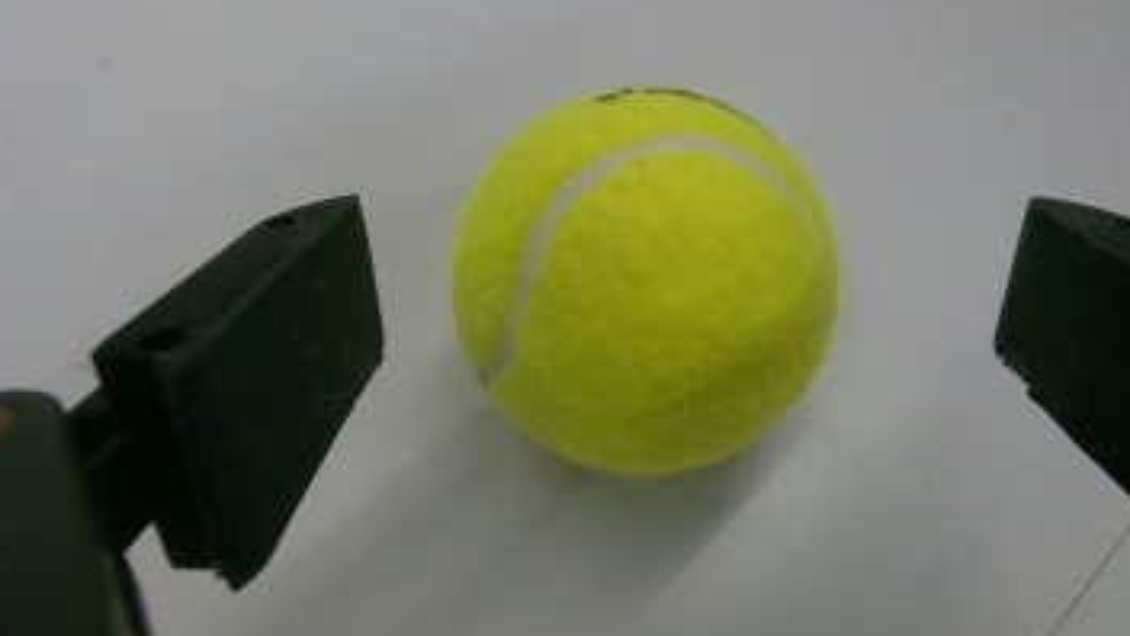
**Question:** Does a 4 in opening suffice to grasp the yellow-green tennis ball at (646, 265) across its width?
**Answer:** Yes

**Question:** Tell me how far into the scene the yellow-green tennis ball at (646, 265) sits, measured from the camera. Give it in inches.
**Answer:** Roughly 3.6 in

